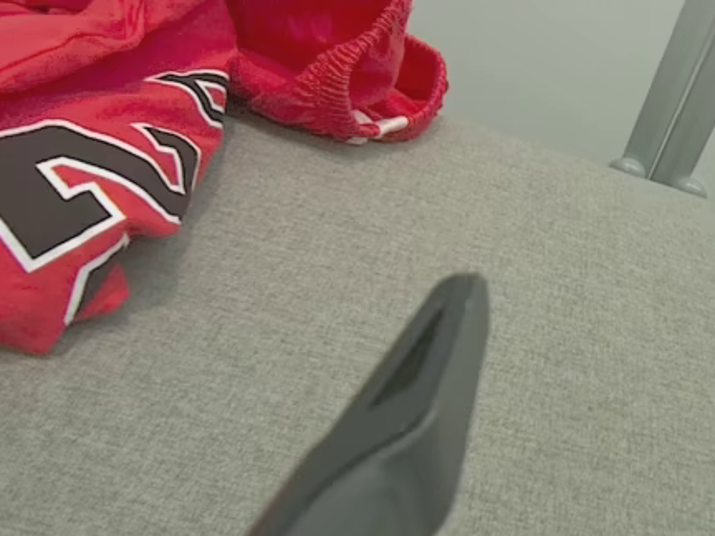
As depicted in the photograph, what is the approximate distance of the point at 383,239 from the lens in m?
0.338

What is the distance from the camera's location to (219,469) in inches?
9.58

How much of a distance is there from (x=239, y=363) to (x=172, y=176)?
0.068m

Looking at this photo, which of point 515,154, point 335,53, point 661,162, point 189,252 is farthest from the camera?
point 661,162

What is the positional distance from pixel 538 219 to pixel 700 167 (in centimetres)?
44.1

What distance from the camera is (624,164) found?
75.0 centimetres

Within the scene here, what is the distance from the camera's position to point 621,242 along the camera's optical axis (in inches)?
14.59

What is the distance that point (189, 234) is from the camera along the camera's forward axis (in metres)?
0.323

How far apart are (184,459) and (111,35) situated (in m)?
0.146

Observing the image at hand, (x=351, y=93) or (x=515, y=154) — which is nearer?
(x=351, y=93)

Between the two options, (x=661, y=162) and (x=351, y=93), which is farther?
(x=661, y=162)

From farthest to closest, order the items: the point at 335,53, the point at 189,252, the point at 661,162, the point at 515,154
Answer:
the point at 661,162
the point at 515,154
the point at 335,53
the point at 189,252

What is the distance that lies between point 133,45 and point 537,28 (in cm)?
48.0

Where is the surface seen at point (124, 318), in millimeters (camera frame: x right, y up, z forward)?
(-68, -15, 285)

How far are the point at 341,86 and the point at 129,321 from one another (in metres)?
0.134

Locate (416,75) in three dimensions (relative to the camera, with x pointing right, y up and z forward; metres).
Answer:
(0.031, 0.101, 0.429)

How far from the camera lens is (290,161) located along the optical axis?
37.5cm

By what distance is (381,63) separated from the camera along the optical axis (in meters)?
0.373

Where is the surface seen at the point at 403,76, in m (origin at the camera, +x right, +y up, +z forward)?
(0.024, 0.100, 0.429)

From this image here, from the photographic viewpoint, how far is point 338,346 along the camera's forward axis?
285mm

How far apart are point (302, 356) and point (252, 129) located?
148 mm

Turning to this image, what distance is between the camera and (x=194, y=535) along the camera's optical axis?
0.745 ft
